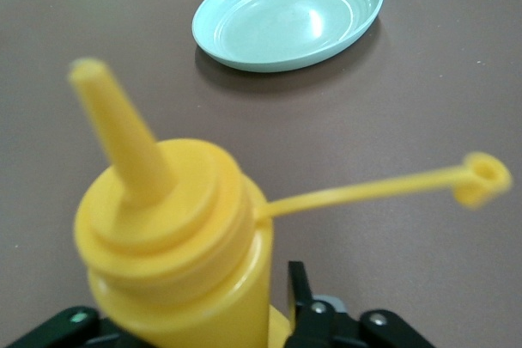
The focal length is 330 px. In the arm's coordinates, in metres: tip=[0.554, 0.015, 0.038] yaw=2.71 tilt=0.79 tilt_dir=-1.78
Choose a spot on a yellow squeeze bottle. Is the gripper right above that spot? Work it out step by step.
Yellow squeeze bottle: at (173, 228)
Where the gripper would land: (241, 278)
Offset right in the image ≈ 0.015 m, after correcting for the viewing angle (in raw pixels, the point is left of the landing spot)
Offset up in the image ≈ -0.021 m, after correcting for the viewing angle (in raw pixels, the point is above the landing spot)
Image right, in the arm's axes = (cos(yaw), sin(yaw)) = (cos(2.71), sin(2.71)) = (-0.908, 0.418)
Image up, in the arm's axes = (-sin(yaw), cos(yaw)) = (-0.418, -0.908)
Move = offset right × image right + offset up × image up = 0.015 × (-0.908, 0.418) + (-0.021) × (-0.418, -0.908) = (-0.005, 0.025) m
New position = tip + move = (0.554, 0.015) + (-0.005, 0.025) = (0.549, 0.040) m
Length of the move = √((-0.005)² + 0.025²) = 0.025 m
Lined up (within 0.02 m)? 0.025 ≥ 0.02, so no
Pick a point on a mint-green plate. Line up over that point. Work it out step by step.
Mint-green plate: at (288, 14)
Where the gripper would land: (241, 278)
Offset right in the image ≈ 0.036 m
Offset up in the image ≈ 0.294 m
Image right, in the arm's axes = (cos(yaw), sin(yaw)) = (cos(2.71), sin(2.71)) = (-0.908, 0.418)
Image up, in the arm's axes = (-sin(yaw), cos(yaw)) = (-0.418, -0.908)
Move = offset right × image right + offset up × image up = 0.036 × (-0.908, 0.418) + 0.294 × (-0.418, -0.908) = (-0.156, -0.252) m
New position = tip + move = (0.554, 0.015) + (-0.156, -0.252) = (0.398, -0.237) m
Length of the move = √((-0.156)² + (-0.252)²) = 0.296 m
Lined up before the move (within 0.02 m)? 0.296 ≥ 0.02, so no
